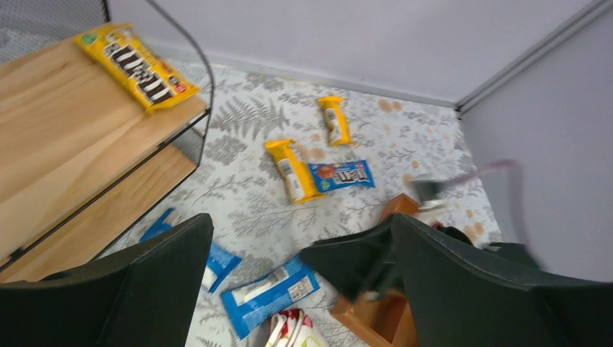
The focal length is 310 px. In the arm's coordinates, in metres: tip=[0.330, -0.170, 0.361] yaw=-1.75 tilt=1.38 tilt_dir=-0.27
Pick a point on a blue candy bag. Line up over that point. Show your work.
Blue candy bag: at (335, 176)
Where the gripper would land: (205, 296)
Gap right in the image: about 0.201 m
Gap up in the image: about 0.219 m
Image right, in the arm's axes = (cos(yaw), sin(yaw)) = (cos(-1.75), sin(-1.75)) = (-0.178, -0.984)
Image up, in the arm's axes = (-sin(yaw), cos(yaw)) = (0.984, -0.178)
Move = gap right * image right + gap up * image up = 0.201 * (-0.178, -0.984) + 0.219 * (0.984, -0.178) = (0.180, -0.237) m
Target = tip + move = (0.330, -0.170) + (0.180, -0.237) = (0.510, -0.407) m
Distance to move = sqrt(0.180^2 + (-0.237)^2) = 0.298 m
Lined up already (within 0.02 m)? 0.298 >= 0.02, so no
